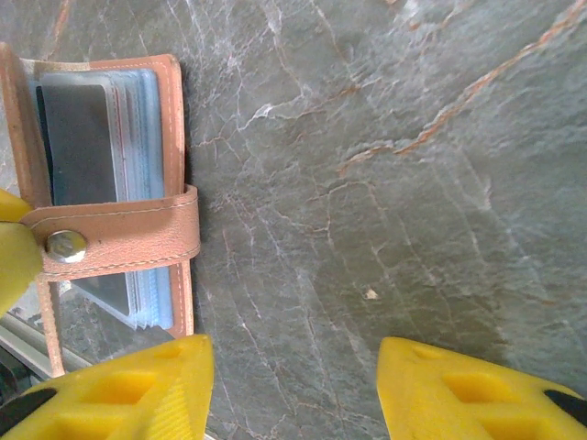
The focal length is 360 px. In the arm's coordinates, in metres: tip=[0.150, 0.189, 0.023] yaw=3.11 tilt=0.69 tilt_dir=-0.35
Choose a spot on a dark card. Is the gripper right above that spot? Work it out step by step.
Dark card: pixel (78, 137)
Spot straight below the gripper: (324, 331)
Offset right in the picture ≈ -0.083 m
Offset up in the picture ≈ 0.053 m
Picture right, in the arm's axes = (cos(yaw), sin(yaw)) = (cos(3.11), sin(3.11)) = (-1.000, 0.032)
Picture up, in the arm's axes = (-sin(yaw), cos(yaw)) = (-0.032, -1.000)
Move = offset right × picture right + offset up × picture up = -0.083 × (-1.000, 0.032) + 0.053 × (-0.032, -1.000) = (0.081, -0.056) m
Goal = tip + move = (0.150, 0.189) + (0.081, -0.056) = (0.231, 0.133) m
Distance to move = √(0.081² + (-0.056)²) = 0.098 m
Lined up (within 0.02 m)? 0.098 ≥ 0.02, so no
